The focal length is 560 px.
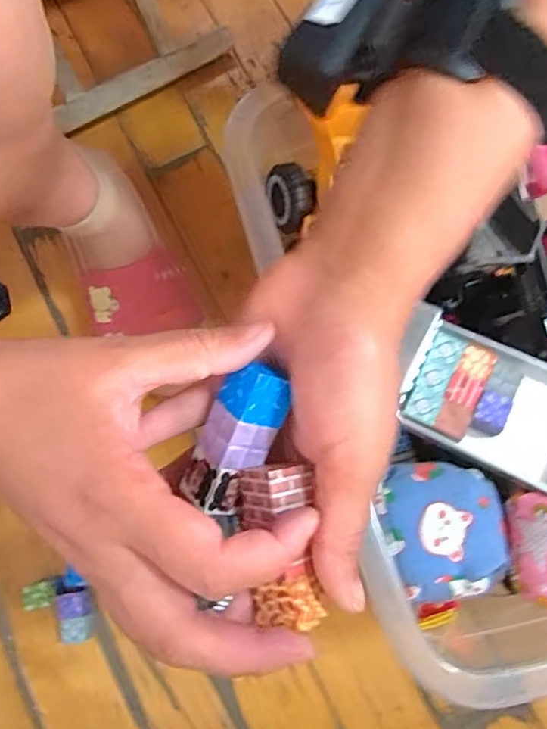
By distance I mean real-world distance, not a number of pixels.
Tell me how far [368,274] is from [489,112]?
0.07m

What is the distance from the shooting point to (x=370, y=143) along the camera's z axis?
0.21 m

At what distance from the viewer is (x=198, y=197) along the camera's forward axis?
59.1 centimetres

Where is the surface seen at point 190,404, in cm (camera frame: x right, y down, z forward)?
(-3.5, 1.7, 23.2)

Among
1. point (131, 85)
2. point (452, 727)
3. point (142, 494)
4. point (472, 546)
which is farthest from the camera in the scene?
point (131, 85)

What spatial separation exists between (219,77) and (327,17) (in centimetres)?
44.3

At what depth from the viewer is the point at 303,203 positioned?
0.40 metres

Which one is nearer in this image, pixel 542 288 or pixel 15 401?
pixel 15 401

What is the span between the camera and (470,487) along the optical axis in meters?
0.35

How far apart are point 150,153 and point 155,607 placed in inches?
20.68

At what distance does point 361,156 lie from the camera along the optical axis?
0.21 meters

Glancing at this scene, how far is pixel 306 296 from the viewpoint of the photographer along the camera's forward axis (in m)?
0.21

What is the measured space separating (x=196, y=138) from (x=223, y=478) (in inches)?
19.27

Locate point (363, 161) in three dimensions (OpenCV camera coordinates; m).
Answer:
(0.034, -0.077, 0.211)

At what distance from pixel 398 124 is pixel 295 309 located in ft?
0.25

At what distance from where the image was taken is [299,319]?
20.7 centimetres

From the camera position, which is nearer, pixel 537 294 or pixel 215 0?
pixel 537 294

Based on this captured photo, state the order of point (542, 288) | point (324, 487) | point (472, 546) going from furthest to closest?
point (542, 288), point (472, 546), point (324, 487)

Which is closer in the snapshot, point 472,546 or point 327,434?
point 327,434

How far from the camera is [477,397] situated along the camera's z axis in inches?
14.28

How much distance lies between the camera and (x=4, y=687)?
49.1cm

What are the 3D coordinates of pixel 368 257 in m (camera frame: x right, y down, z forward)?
(0.034, -0.038, 0.197)

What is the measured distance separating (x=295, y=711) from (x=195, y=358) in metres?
0.42
